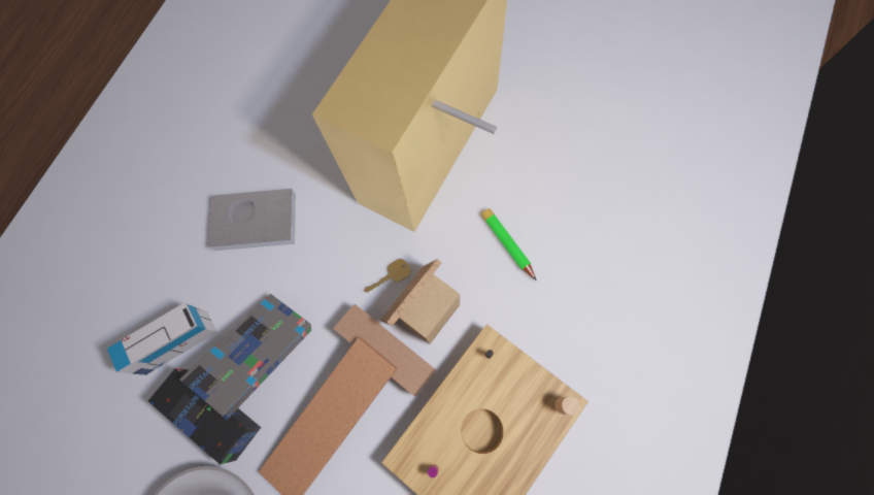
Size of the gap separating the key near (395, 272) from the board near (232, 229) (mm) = 100
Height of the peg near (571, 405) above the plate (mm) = 37
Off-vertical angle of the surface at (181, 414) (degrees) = 90
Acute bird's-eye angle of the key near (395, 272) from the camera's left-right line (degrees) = 32
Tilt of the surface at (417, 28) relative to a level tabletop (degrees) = 0
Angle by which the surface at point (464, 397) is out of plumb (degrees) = 90
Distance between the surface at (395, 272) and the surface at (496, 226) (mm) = 125
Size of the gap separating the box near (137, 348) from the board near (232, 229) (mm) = 71
